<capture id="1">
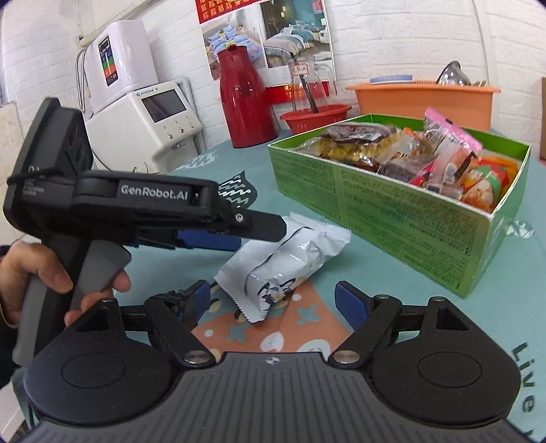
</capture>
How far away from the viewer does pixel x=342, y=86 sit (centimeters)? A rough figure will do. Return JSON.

{"answer_cm": 62}

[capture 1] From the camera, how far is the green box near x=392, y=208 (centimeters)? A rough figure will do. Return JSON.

{"answer_cm": 17}

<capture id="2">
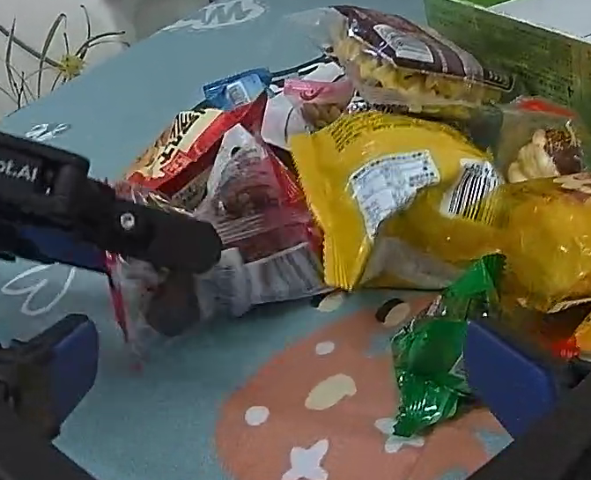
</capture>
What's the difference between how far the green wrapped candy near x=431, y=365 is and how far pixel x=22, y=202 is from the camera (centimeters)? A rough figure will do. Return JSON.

{"answer_cm": 3}

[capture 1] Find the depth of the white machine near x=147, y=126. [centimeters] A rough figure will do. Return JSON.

{"answer_cm": 65}

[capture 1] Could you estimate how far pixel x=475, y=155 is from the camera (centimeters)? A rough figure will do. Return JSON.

{"answer_cm": 16}

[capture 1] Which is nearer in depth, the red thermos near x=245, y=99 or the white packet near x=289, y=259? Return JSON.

{"answer": "white packet"}

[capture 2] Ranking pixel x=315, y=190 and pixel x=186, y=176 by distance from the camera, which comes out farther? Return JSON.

{"answer": "pixel x=186, y=176"}

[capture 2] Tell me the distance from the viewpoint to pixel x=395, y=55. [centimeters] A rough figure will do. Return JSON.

{"answer_cm": 28}

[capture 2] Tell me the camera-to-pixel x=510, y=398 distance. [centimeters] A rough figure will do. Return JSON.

{"answer_cm": 11}

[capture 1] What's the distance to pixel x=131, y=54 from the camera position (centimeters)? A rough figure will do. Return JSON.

{"answer_cm": 60}

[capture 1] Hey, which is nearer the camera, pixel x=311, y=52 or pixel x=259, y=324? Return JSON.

{"answer": "pixel x=259, y=324"}

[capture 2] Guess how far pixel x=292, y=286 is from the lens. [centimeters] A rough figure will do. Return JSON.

{"answer_cm": 26}

